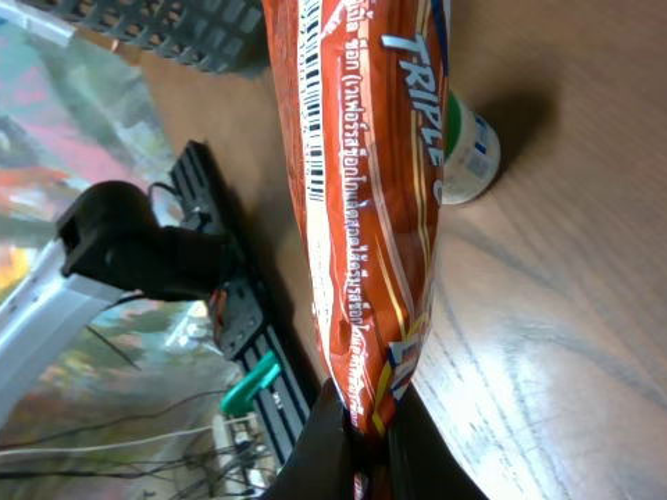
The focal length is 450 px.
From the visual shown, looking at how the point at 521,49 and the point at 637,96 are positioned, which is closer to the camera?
the point at 637,96

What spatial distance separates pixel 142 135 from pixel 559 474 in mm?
970

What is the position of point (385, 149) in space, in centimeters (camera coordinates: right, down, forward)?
(0.8, -1.6, 7.0)

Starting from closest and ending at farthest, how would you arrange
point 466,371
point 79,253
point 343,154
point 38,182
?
point 343,154 → point 466,371 → point 79,253 → point 38,182

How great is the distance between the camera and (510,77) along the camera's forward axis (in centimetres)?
31.0

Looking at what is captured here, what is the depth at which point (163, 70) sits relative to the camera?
0.75 metres

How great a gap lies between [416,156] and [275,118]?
0.46 metres

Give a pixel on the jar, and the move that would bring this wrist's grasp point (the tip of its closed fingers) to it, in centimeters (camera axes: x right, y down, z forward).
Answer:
(471, 150), offset (7.9, -9.5, 17.6)

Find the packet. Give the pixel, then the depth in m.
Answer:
(364, 209), 0.071 m

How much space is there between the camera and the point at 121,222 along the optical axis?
37.5cm

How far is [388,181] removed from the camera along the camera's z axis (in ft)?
0.23

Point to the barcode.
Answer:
(313, 125)

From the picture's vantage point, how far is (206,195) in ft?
1.73

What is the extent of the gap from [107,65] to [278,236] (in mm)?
643

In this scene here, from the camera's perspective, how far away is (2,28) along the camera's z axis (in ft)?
2.51

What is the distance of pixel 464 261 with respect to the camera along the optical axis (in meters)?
0.31

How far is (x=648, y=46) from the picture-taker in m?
0.25

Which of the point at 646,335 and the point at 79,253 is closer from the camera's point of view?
the point at 646,335

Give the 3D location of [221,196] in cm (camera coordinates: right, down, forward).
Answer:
(-12.8, -6.2, 53.0)

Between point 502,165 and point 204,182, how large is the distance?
35.9 cm
